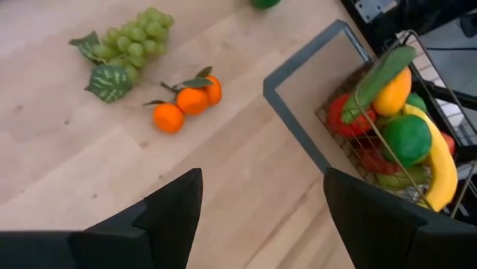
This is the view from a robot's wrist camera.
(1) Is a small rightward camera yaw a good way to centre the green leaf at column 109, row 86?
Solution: no
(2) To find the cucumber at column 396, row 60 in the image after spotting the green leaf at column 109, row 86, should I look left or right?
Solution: right
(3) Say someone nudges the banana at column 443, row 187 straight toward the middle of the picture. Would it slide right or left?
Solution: left
